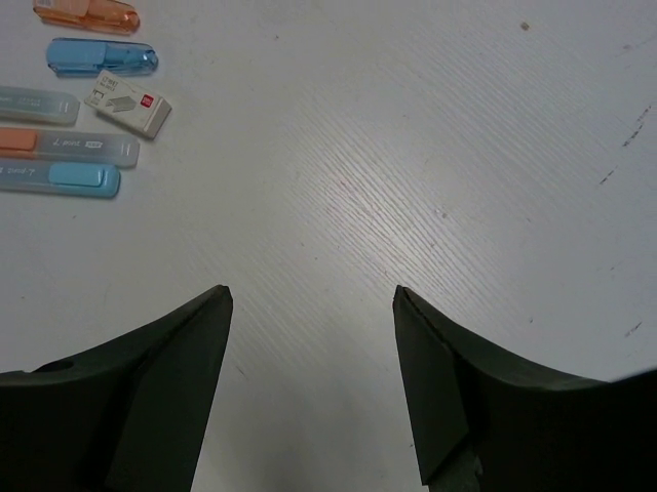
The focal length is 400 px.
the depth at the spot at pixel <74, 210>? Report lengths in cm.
30.2 cm

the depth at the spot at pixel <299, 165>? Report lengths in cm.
29.5 cm

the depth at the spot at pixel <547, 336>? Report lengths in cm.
26.6 cm

